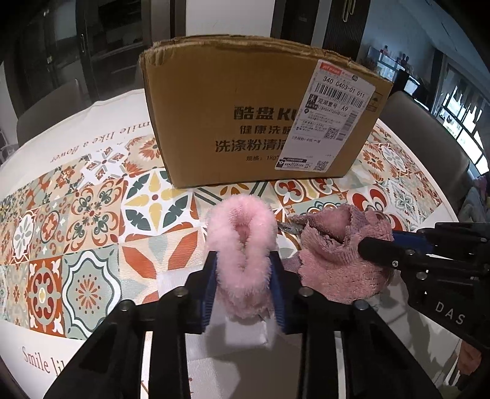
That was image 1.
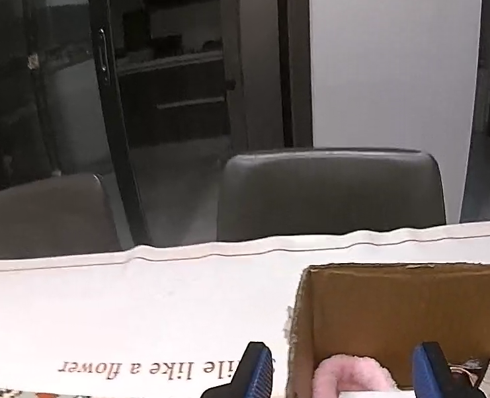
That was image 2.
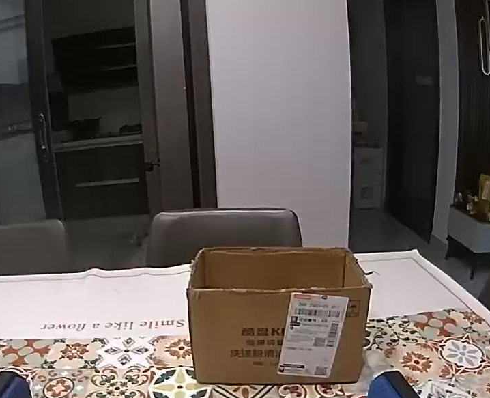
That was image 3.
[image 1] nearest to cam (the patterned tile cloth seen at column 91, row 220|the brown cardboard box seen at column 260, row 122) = the brown cardboard box
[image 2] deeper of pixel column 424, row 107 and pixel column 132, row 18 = pixel column 132, row 18
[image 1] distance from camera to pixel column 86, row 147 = 25.0 centimeters
